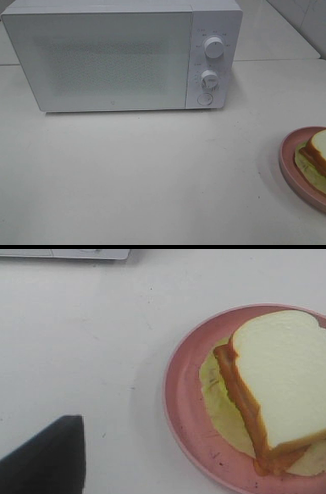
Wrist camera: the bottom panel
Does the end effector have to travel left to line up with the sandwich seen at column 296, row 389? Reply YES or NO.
NO.
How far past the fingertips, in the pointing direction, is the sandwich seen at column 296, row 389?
21.6 centimeters.
